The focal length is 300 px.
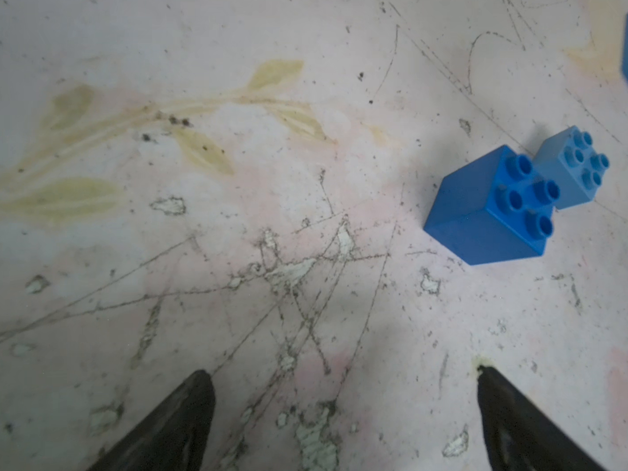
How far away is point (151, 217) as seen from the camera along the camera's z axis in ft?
0.361

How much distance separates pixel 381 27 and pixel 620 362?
226mm

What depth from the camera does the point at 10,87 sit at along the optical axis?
106 mm

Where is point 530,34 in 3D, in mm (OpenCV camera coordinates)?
(156, -136, 192)

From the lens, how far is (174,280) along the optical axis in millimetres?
108

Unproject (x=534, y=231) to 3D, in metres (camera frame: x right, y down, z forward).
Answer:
(0.084, -0.001, 0.105)

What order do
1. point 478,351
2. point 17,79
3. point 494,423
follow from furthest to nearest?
point 478,351
point 17,79
point 494,423

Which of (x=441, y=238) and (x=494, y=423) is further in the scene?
(x=441, y=238)

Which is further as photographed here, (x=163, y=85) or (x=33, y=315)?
(x=163, y=85)

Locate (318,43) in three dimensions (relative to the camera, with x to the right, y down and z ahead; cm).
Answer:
(0.2, -8.8, 14.1)

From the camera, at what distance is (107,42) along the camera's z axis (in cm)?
11.6

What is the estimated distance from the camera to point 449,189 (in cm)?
13.6

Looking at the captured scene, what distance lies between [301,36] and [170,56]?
0.058 meters

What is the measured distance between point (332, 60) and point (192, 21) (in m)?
0.062

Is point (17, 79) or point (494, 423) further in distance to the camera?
point (17, 79)

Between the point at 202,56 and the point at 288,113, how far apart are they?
1.57 inches

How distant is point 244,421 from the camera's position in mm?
107

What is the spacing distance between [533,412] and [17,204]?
15.6 centimetres

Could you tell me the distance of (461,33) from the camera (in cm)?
17.1

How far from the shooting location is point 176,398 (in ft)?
0.286

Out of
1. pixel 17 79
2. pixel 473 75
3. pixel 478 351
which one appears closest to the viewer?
pixel 17 79

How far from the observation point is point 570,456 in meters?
0.059

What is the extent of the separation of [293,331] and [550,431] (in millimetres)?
80
